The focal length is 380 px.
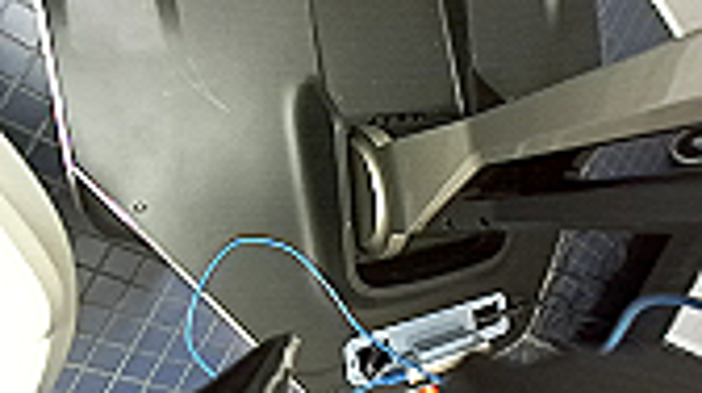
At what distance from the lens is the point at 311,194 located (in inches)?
14.73

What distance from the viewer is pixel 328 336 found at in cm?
40.1

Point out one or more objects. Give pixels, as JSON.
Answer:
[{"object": "thin blue cable", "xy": [256, 240]}]

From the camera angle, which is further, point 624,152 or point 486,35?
point 624,152

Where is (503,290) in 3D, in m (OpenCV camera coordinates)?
(0.198, 0.105, 0.469)

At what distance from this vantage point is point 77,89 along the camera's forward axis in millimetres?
319

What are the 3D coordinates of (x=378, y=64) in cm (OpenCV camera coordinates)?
(3.9, -17.4, 45.7)

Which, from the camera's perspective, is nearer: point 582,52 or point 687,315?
point 582,52

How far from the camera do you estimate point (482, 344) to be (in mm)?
464

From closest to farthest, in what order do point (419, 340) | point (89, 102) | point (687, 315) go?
point (89, 102) → point (419, 340) → point (687, 315)

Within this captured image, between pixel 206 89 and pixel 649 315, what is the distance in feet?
3.573

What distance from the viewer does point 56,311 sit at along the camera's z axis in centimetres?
20.3

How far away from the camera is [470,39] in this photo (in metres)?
0.471

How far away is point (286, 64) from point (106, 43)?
159mm

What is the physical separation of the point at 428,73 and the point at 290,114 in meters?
0.206

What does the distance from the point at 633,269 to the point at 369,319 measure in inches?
41.92

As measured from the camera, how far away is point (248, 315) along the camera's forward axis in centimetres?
37.2

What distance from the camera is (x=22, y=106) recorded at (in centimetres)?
52.9
